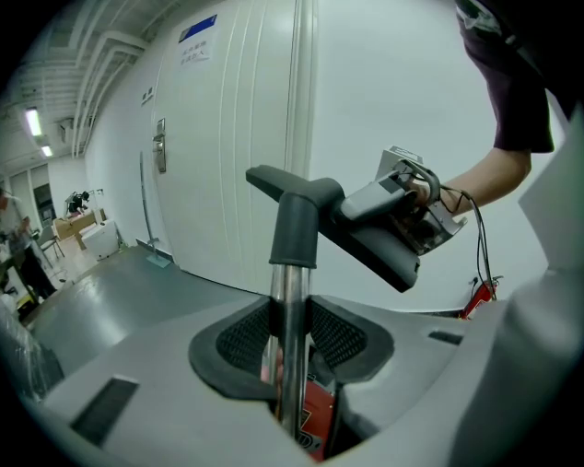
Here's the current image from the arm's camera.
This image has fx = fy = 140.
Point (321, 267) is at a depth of 69.9 centimeters.
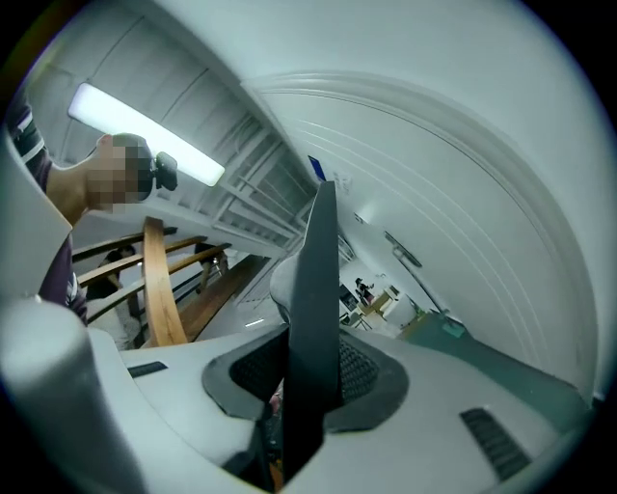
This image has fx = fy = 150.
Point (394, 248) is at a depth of 94.7 centimeters.
